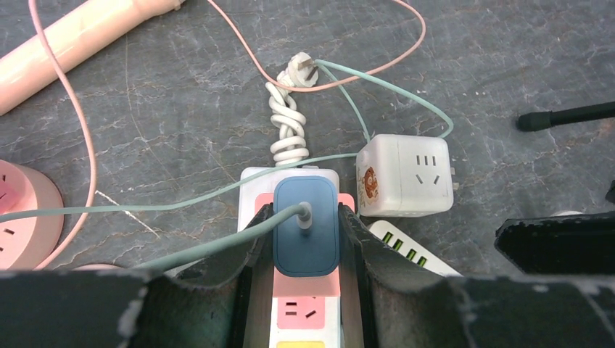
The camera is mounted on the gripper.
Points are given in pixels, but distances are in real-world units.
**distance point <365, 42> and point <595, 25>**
261 mm

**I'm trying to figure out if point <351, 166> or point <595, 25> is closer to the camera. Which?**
Point <351, 166>

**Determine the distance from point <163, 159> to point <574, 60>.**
429 mm

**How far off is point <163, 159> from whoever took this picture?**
277 mm

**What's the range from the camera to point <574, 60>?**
332 mm

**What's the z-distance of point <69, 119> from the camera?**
279 mm

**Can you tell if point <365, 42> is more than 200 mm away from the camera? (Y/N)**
Y

